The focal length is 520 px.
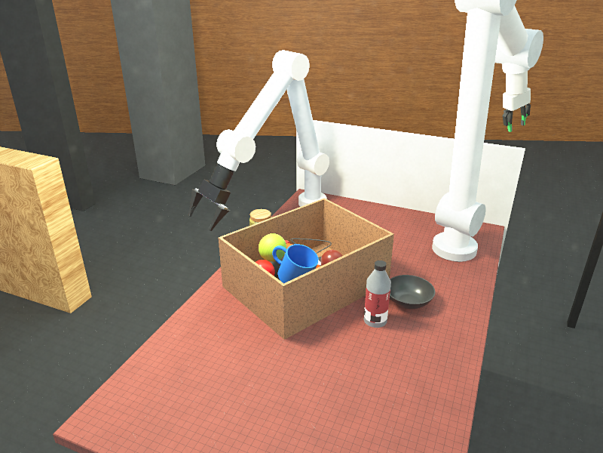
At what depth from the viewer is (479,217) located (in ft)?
5.320

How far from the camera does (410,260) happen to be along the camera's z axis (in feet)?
5.488

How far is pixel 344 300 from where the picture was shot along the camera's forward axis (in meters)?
1.446

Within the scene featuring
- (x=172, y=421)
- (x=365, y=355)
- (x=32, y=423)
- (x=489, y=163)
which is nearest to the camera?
(x=172, y=421)

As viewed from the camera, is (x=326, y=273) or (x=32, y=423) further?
(x=32, y=423)

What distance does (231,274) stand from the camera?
146.6cm

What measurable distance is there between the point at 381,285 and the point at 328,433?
39.6cm

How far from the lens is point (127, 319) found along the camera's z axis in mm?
2491

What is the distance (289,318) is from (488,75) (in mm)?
825

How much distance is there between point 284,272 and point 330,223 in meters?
0.370

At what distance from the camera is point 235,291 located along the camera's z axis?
1.483 m

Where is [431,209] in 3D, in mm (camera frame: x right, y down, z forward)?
(490, -64, 1953)

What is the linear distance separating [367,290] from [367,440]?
39.2cm

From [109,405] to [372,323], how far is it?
0.672 m

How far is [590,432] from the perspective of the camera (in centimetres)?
193.0

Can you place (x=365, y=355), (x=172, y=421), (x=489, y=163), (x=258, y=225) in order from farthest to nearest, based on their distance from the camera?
(x=489, y=163) → (x=258, y=225) → (x=365, y=355) → (x=172, y=421)

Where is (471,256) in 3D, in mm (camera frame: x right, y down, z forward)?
(546, 96, 1663)

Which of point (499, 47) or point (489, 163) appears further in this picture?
point (489, 163)

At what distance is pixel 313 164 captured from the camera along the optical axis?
1.874m

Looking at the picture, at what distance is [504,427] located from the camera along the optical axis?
1.949 m

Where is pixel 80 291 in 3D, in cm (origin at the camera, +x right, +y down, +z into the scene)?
(-109.3, 31.8, 255.7)

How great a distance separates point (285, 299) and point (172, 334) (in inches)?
12.71

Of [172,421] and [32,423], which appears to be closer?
[172,421]
